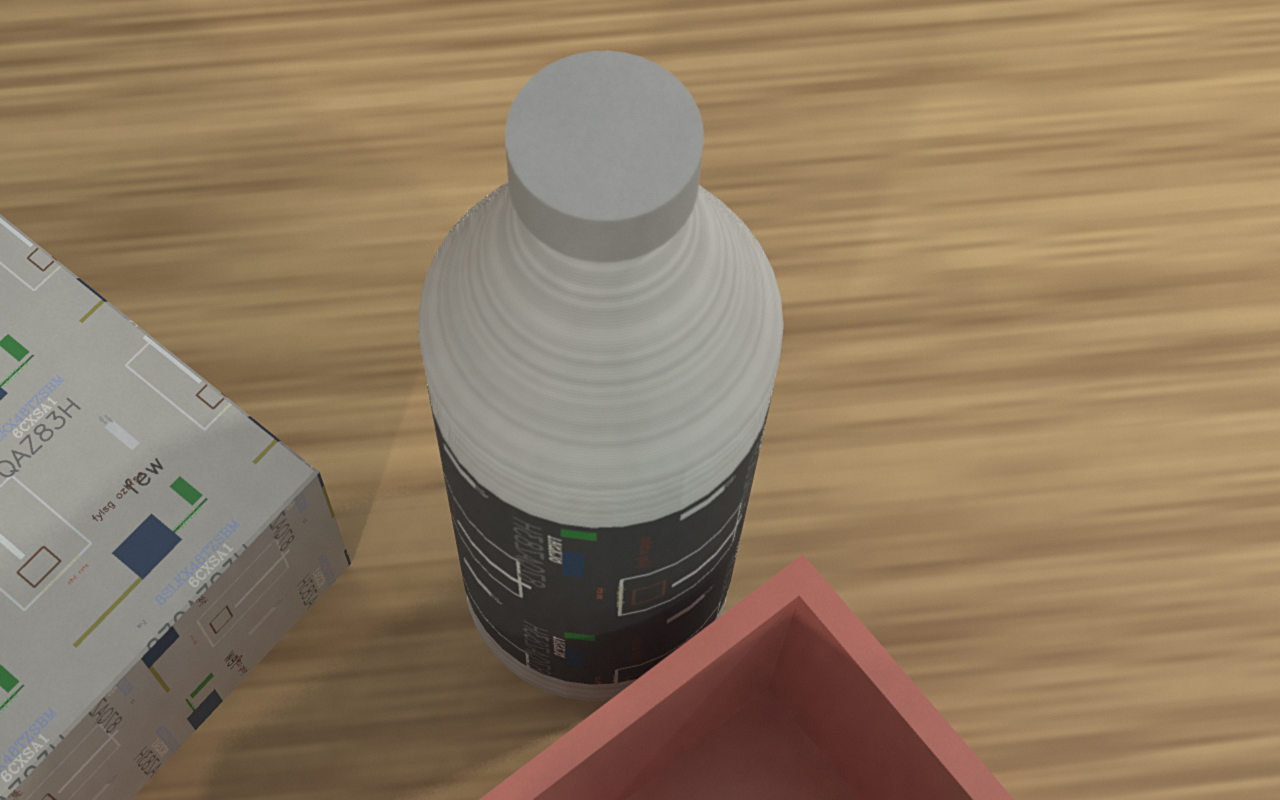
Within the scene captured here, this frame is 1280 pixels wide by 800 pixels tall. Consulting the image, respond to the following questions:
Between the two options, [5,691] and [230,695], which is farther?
[230,695]

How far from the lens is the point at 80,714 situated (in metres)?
0.388

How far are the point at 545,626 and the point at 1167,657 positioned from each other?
0.162 meters

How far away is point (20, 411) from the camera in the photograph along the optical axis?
41.5cm

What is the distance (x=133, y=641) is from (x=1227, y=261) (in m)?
0.303

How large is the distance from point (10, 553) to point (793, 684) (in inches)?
6.93

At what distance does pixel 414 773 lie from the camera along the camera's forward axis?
448 millimetres

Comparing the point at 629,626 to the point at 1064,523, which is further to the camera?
the point at 1064,523

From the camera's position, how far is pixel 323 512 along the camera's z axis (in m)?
0.430

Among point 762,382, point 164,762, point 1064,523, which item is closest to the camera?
point 762,382

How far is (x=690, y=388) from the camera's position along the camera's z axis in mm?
319

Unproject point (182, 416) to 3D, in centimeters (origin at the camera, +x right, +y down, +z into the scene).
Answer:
(-10.1, 0.4, 41.6)

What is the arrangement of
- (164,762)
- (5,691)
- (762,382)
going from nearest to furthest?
1. (762,382)
2. (5,691)
3. (164,762)

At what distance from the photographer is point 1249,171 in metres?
0.522

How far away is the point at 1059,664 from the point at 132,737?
0.724ft

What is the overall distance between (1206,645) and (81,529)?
0.269 metres

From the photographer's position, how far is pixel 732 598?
46.8cm

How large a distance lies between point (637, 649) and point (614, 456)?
109mm

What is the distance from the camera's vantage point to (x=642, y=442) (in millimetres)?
322

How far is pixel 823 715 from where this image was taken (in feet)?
1.407

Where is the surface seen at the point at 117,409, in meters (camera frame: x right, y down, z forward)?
(-0.115, 0.002, 0.416)

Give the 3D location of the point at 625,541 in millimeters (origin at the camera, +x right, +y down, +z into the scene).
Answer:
(-3, 27, 353)
